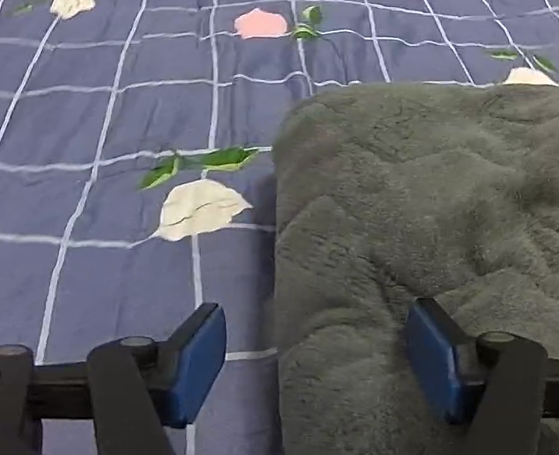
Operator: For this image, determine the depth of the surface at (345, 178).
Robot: 20.1 cm
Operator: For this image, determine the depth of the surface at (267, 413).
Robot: 21.7 cm
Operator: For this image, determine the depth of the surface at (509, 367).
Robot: 9.1 cm
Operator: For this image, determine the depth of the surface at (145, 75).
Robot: 37.2 cm
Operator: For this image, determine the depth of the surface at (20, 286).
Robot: 24.6 cm
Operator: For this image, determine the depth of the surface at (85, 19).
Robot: 42.7 cm
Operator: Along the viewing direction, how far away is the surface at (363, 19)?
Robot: 46.0 cm
